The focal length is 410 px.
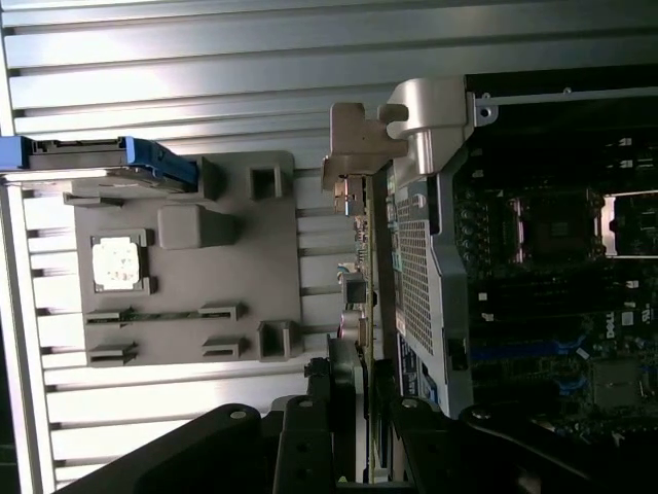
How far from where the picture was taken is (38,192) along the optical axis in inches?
15.94

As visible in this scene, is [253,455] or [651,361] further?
[651,361]

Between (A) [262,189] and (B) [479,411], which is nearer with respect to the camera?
(B) [479,411]

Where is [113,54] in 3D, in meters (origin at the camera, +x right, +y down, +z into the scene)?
(-0.214, -0.198, 0.400)

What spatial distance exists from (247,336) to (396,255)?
16.9cm

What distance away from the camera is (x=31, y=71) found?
15.84 inches

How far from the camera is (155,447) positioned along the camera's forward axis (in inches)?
3.34

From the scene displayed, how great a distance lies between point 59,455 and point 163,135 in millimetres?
352

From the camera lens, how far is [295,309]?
408mm

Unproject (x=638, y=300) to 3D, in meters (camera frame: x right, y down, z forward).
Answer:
(0.312, 0.048, 0.401)

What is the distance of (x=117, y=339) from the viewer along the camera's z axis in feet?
1.330

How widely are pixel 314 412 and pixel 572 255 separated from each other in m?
0.382

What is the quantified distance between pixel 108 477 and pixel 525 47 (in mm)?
475

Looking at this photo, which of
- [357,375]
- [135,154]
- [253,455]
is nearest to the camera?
[253,455]

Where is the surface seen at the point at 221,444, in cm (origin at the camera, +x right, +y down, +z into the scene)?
(-2.4, 4.3, 9.1)

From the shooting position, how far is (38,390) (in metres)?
0.415

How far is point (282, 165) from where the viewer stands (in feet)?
1.316

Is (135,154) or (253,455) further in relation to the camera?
(135,154)

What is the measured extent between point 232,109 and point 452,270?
278mm

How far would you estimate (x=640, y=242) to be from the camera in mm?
398

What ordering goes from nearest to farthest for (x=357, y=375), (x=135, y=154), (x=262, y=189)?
(x=357, y=375)
(x=135, y=154)
(x=262, y=189)

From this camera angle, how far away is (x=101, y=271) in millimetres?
387

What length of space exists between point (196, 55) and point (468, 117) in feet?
0.956
